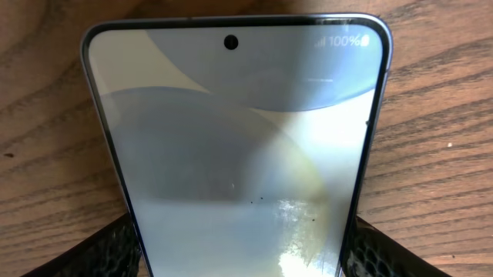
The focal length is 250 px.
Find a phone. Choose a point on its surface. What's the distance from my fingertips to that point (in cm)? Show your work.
Where the fingertips would meet: pixel (244, 227), depth ≈ 9.5 cm
Phone: pixel (239, 97), depth ≈ 6.3 cm
Forward = object depth − fingertip depth = 6.3 − 9.5 = -3.2 cm
Right of the fingertips ≈ -0.1 cm
Down from the fingertips ≈ -4.4 cm
Total distance = √(forward² + right² + down²) = √((-3.2)² + (-0.1)² + (-4.4)²) = 5.4 cm
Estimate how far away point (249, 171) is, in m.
0.07
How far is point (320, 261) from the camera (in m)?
0.09
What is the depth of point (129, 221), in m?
0.08
